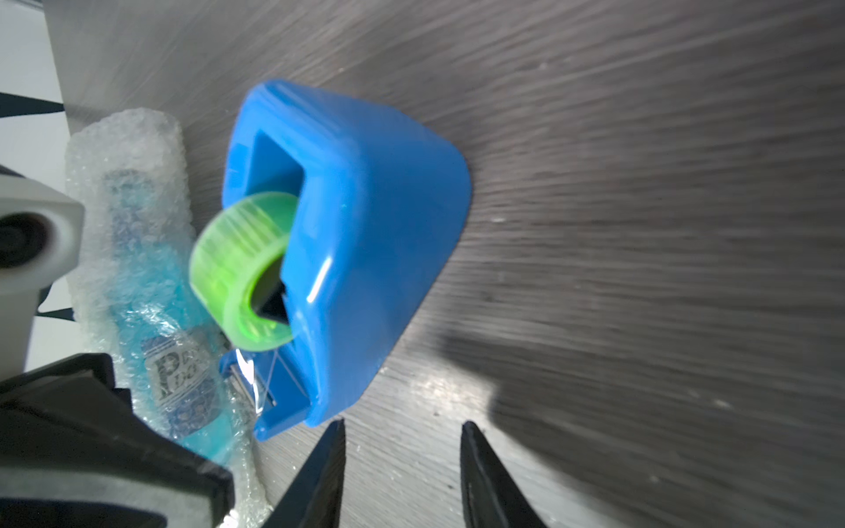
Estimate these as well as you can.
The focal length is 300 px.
So to get the lime-green tape roll to the bubble wrap at (142, 317), are we moving it closer to the camera or farther from the camera?
farther
Moving left or right — which one takes the gripper away from the lime-green tape roll?
right
Which way does the bubble wrap at (142, 317) need to move, left or right, to be horizontally centred in the photo?
right
